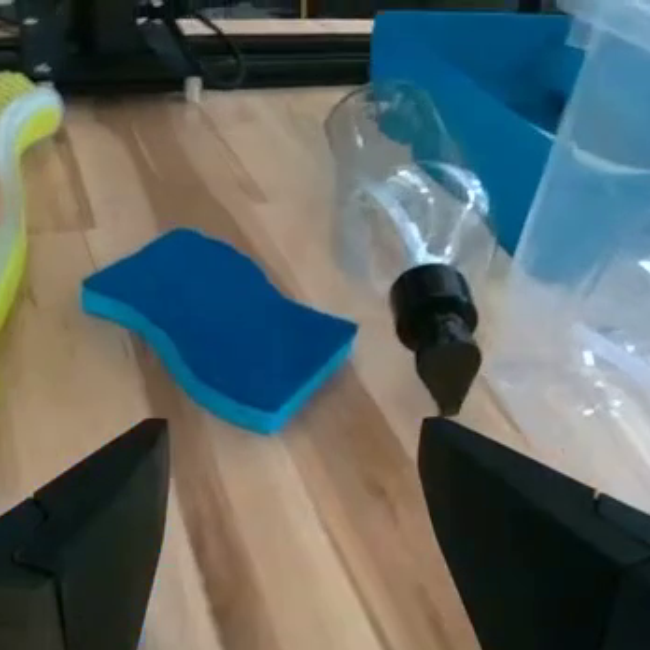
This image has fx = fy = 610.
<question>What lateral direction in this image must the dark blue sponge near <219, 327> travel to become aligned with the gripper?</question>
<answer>right</answer>
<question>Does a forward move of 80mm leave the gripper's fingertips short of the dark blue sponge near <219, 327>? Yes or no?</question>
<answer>yes</answer>
